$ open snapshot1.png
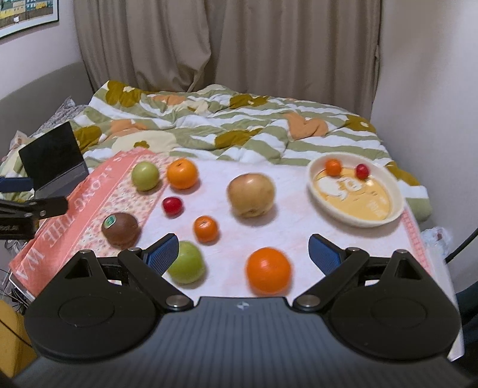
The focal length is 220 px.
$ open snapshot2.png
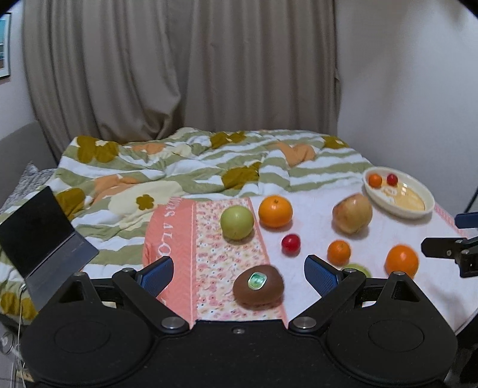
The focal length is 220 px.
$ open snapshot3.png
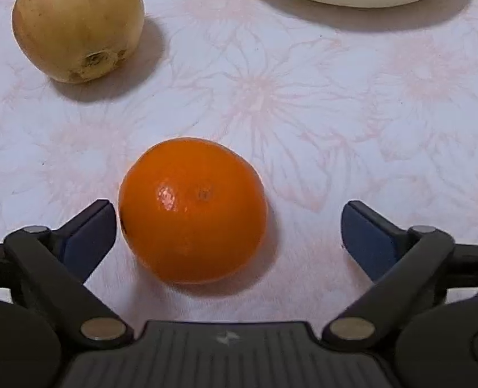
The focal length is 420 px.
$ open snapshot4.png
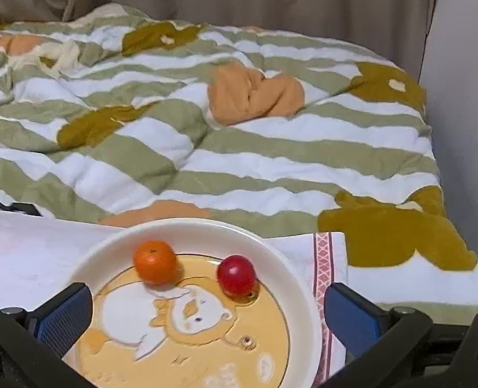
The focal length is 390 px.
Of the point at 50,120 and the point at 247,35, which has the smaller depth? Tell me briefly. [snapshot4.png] Pretty sure it's the point at 50,120.
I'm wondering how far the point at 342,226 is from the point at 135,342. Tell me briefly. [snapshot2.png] Looks like 35.8 centimetres.
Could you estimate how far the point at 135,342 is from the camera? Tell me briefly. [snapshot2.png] 4.9 centimetres, roughly.
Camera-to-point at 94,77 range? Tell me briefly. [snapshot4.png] Close to 94.6 centimetres.
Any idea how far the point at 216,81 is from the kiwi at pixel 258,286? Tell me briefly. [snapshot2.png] About 140.7 centimetres apart.
